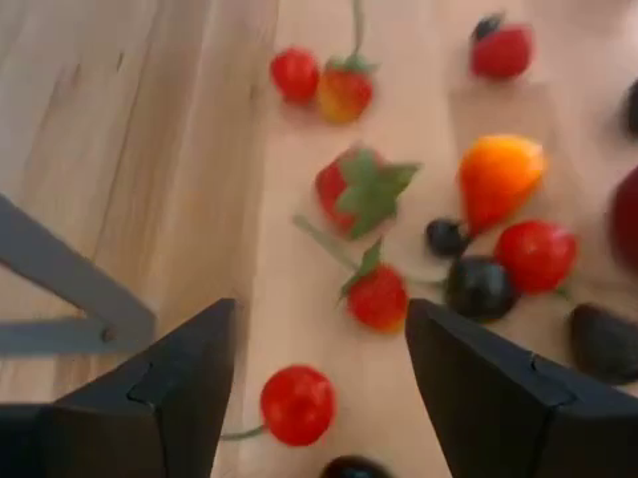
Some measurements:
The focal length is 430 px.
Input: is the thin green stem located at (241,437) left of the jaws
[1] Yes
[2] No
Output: 1
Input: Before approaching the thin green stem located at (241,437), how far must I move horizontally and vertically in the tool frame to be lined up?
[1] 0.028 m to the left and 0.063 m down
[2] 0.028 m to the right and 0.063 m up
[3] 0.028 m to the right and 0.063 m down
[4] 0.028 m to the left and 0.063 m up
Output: 1
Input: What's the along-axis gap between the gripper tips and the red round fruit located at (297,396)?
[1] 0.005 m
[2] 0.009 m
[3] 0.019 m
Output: 3
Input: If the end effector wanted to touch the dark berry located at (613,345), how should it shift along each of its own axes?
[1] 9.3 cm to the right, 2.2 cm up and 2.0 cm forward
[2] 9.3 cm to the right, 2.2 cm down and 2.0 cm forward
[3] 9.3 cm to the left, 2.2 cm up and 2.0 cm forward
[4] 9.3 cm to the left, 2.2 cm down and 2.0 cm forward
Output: 2
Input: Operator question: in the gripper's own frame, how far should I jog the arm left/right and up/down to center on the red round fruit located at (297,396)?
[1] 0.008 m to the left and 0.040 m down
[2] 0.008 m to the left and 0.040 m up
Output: 1
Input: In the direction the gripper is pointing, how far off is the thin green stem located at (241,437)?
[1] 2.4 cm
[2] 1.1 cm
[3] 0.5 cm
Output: 1
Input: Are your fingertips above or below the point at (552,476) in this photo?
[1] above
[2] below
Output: 1
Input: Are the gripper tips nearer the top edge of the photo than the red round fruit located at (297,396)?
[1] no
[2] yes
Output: 2
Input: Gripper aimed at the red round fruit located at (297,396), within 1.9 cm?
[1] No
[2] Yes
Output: 1
